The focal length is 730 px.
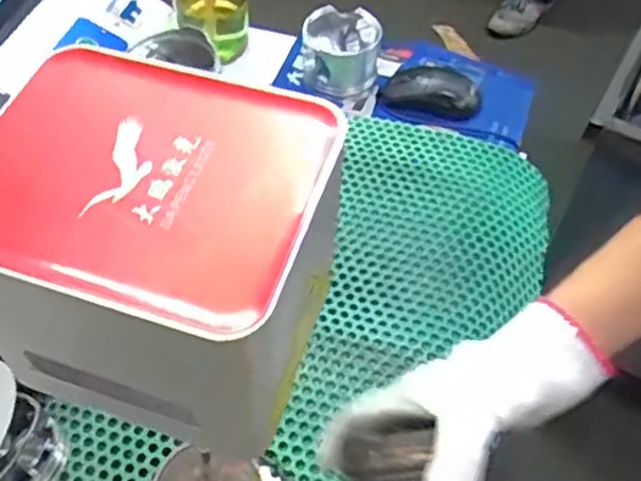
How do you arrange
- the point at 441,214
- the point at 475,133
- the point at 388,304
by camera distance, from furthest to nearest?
the point at 475,133 > the point at 441,214 > the point at 388,304

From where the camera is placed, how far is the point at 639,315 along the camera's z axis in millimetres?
442

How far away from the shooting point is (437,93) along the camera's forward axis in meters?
0.875

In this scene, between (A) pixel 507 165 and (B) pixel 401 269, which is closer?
(B) pixel 401 269

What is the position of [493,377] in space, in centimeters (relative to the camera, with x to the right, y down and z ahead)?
(9.7, 7.7, 41.8)

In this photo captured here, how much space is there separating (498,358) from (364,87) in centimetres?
53.1

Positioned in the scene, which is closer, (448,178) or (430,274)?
(430,274)

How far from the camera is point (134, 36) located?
0.886 m

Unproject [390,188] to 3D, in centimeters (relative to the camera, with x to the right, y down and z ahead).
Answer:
(7.3, -5.5, 77.8)

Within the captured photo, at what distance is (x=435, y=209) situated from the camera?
2.503 feet

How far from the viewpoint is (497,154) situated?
32.60 inches

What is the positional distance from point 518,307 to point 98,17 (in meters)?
0.603

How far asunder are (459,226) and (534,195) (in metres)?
0.121

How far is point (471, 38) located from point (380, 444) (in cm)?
206.4

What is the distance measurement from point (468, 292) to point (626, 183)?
1.332ft

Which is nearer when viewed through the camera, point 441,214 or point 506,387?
point 506,387

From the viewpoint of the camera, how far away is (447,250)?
0.730m

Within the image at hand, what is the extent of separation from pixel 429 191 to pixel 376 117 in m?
0.129

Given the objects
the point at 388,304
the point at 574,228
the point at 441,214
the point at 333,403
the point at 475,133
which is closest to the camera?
the point at 333,403

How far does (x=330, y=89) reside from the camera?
0.868 metres

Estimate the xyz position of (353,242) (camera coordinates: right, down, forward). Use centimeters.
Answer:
(3.2, 0.2, 73.3)

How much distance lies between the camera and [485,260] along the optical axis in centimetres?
73.2

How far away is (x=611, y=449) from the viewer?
1.371m
